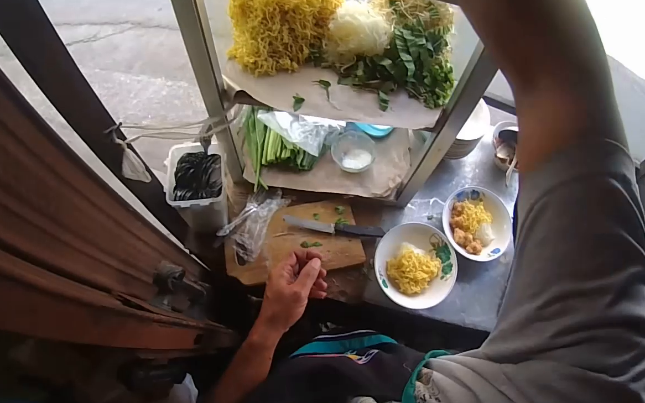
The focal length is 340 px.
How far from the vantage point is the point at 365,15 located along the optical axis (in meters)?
0.49

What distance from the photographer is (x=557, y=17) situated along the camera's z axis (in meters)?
0.14

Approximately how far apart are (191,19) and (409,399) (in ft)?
1.47

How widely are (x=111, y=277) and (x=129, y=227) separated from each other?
7.0cm

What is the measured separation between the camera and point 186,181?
0.57 metres

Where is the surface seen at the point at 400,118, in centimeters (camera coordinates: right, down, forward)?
(12.0, -12.3, 49.9)

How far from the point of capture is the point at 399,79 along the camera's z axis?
0.50m

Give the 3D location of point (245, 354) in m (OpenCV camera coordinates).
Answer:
(-0.106, 0.226, 0.454)

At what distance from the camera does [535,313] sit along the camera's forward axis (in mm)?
167

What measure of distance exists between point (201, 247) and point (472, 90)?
60.0cm

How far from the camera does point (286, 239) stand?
2.283ft

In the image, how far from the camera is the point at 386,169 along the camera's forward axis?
0.75m

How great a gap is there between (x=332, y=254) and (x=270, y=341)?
0.27 meters

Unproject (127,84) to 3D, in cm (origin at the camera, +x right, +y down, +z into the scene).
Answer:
(-173.0, -102.7, 255.6)

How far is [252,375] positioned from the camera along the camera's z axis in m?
0.45

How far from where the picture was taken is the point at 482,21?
180 mm
